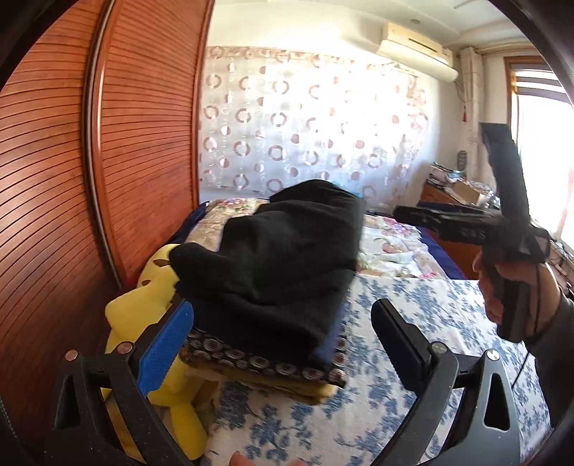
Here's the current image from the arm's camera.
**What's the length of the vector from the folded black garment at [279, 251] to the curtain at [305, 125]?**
about 5.8 ft

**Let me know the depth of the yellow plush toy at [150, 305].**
about 1.0 ft

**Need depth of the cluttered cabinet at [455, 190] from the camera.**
about 4.6 ft

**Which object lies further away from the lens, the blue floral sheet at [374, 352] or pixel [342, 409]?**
the blue floral sheet at [374, 352]

